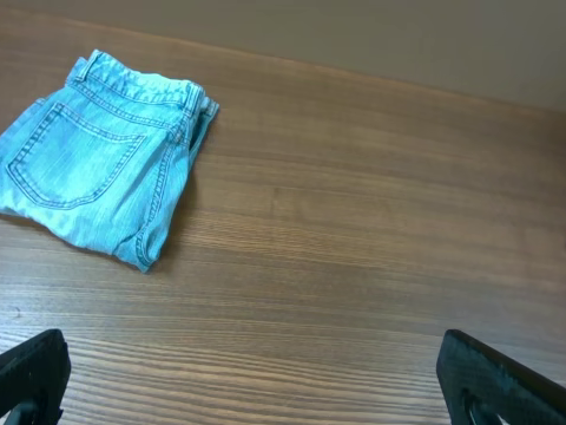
**Question:** Quick one: depth of the denim located at column 81, row 170?
**Answer:** 0.444 meters

**Question:** Quick check: width of the denim located at column 81, row 170?
**Answer:** 0.224 meters

